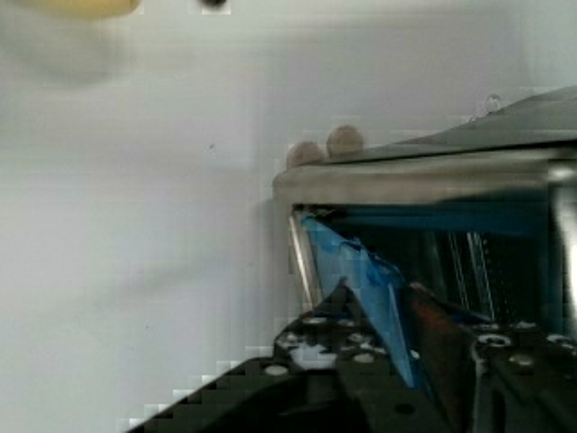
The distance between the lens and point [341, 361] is 4.4 inches.
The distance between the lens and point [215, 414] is 3.7 inches.
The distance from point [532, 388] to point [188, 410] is 2.6 inches.
